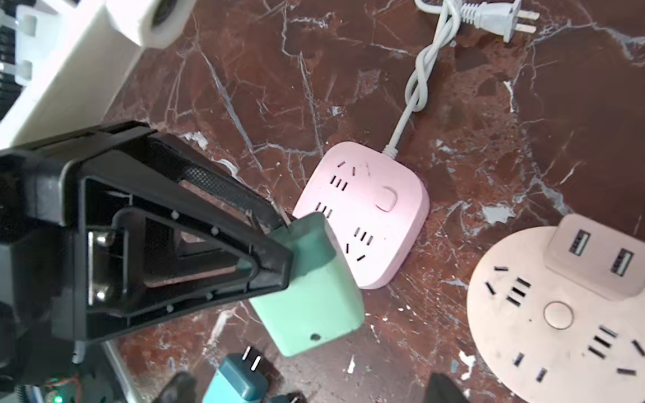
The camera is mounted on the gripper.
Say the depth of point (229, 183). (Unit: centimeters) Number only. 17.3
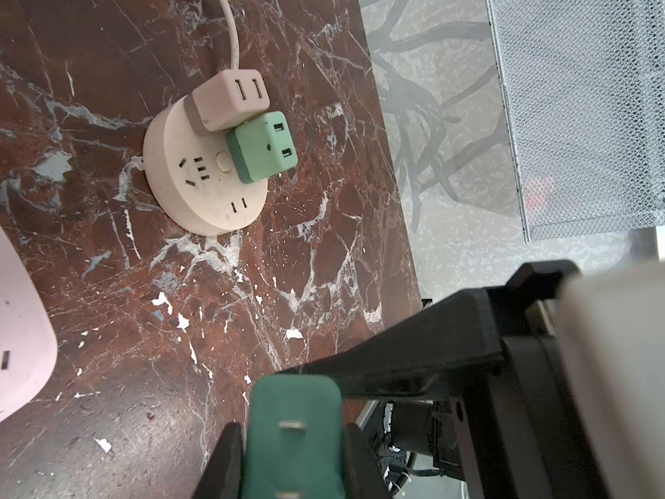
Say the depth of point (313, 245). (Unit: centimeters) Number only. 39.7
